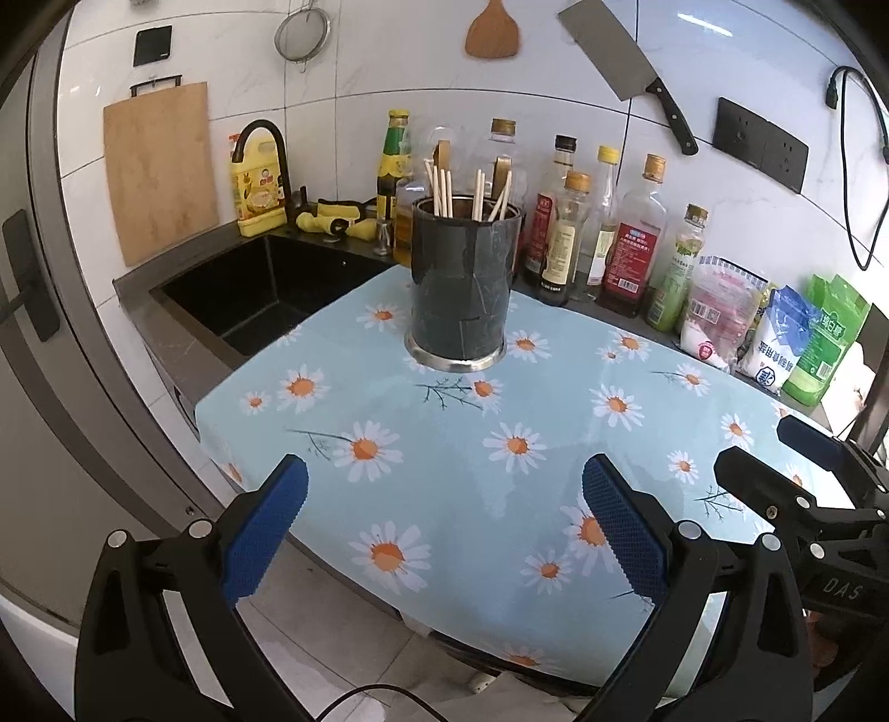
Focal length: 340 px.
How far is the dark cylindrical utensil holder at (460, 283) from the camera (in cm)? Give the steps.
True span ≈ 9.7 cm
Opposite edges: (413, 281), (510, 287)
Apparent span = √((510 - 413)² + (287 - 281)²) = 97 px
Depth = focal length × true span / apparent span = 340 × 9.7 / 97 = 34.0 cm
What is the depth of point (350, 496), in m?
0.248
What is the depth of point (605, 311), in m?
0.500
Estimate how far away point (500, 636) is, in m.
0.171
